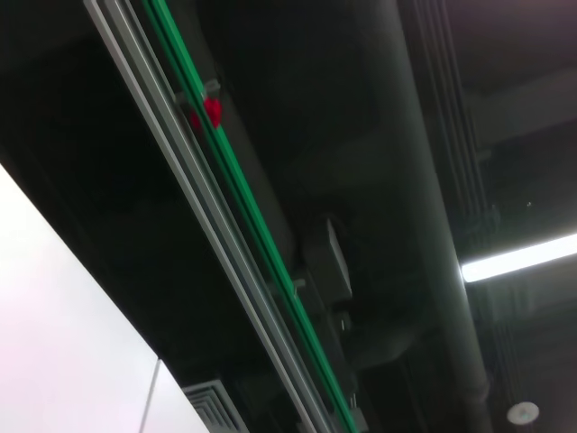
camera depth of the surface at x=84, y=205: 2.353 m.
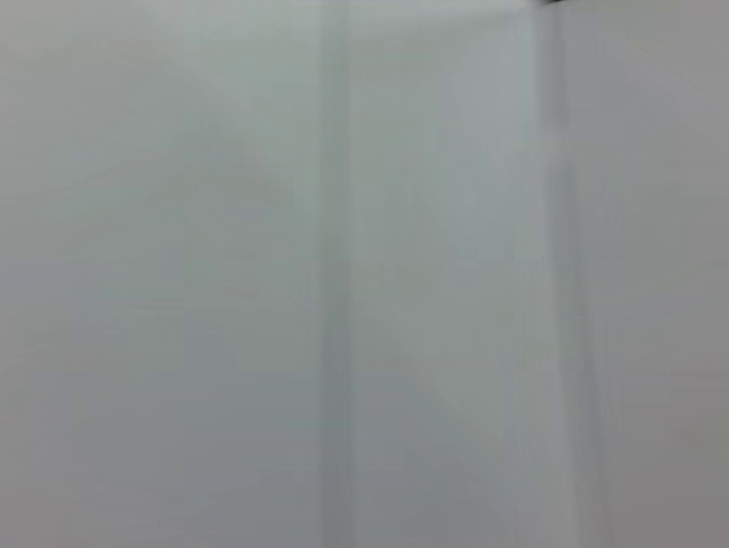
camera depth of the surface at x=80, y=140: 0.525 m.
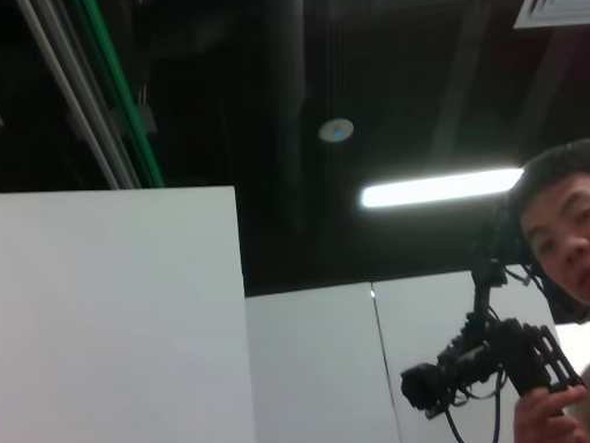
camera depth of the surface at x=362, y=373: 1.506 m.
